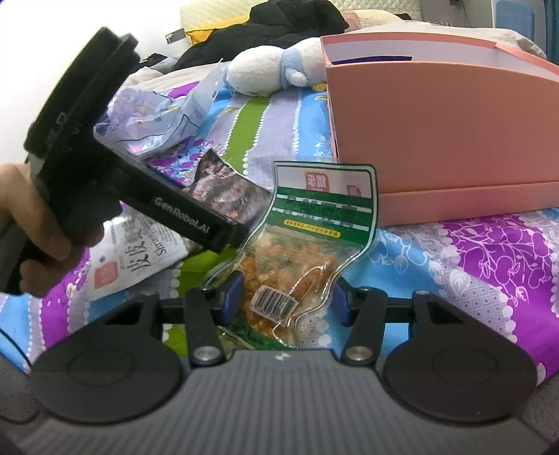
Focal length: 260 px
the point at (425, 155) camera depth: 14.3 cm
the point at (182, 247) distance from lens: 21.0 cm
the point at (247, 359) vs the point at (350, 249) nearer camera: the point at (247, 359)
closest between the point at (254, 431) and the point at (357, 196): the point at (254, 431)
range to the point at (440, 409): 3.3 cm
